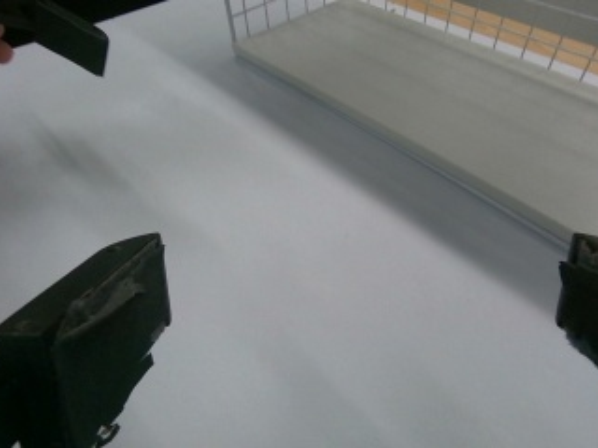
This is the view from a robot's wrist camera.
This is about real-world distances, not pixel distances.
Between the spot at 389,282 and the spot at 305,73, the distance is 20.3 centimeters.
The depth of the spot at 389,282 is 21.7 centimeters.
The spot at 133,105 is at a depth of 34.8 centimeters.
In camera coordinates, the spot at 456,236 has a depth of 23.3 centimeters.
